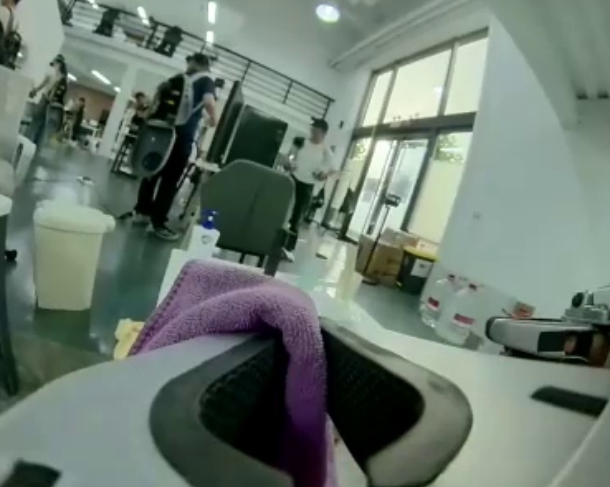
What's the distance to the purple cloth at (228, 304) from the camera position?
about 0.1 metres
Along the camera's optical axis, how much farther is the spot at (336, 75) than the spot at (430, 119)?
about 2.3 metres
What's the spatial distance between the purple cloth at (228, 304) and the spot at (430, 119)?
about 4.8 metres
